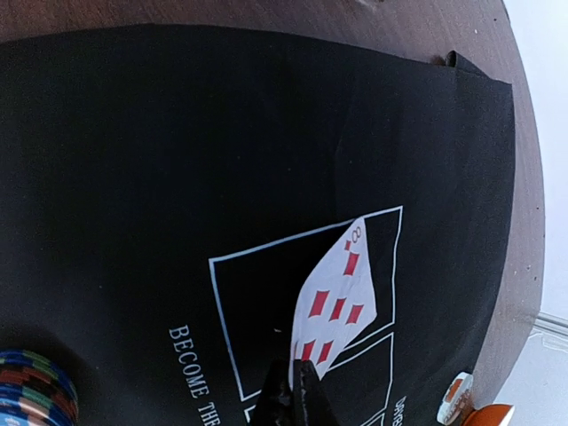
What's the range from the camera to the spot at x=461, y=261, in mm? Around 185 mm.
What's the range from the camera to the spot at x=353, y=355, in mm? Around 145 mm.
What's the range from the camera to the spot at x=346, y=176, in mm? Around 118 mm.
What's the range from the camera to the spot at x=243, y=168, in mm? Around 96 mm.
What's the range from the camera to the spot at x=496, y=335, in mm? Around 295 mm.
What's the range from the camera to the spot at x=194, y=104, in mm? Around 84 mm.
